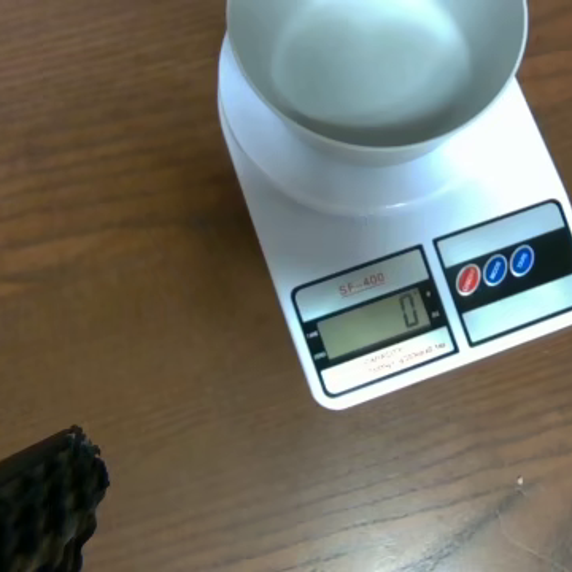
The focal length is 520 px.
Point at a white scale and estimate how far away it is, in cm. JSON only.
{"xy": [494, 181], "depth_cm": 25.6}
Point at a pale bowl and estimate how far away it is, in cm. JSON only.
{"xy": [377, 72], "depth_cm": 24.5}
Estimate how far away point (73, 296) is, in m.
0.262
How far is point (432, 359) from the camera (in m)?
0.247
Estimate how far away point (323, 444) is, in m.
0.254
